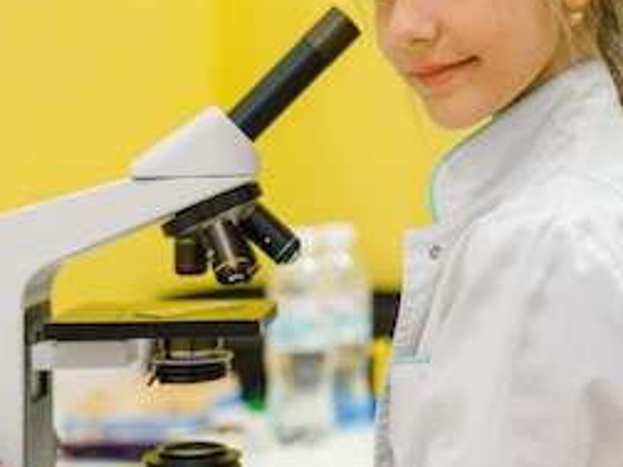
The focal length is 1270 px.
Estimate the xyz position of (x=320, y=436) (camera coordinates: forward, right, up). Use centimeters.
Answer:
(159, 1, -25)

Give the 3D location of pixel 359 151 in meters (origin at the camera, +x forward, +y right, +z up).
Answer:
(2.01, 0.08, 0.13)

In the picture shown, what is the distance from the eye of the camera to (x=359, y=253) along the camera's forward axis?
2.00m

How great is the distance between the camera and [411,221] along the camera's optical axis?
1.98 metres

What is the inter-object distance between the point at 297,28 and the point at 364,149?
0.22m

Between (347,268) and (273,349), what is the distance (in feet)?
0.83

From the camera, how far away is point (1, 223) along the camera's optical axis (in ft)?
3.07

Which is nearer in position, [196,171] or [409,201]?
[196,171]

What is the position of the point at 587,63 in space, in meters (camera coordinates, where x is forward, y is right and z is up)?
(0.94, 0.21, 0.13)

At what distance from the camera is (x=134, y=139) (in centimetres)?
183

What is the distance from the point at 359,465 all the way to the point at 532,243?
0.72 meters

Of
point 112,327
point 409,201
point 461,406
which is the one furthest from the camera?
point 409,201

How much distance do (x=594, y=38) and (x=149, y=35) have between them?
0.98 meters

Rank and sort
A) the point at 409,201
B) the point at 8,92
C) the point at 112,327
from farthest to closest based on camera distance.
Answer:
the point at 409,201, the point at 8,92, the point at 112,327

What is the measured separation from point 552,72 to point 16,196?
2.57ft

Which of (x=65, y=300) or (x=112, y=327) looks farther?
(x=65, y=300)

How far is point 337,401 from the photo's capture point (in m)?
1.67

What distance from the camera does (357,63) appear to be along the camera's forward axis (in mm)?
2012

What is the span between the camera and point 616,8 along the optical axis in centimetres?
100

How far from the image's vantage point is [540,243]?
0.77m

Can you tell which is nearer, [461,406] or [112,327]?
[461,406]

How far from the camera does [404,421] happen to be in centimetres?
87

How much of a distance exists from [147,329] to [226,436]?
2.22 ft
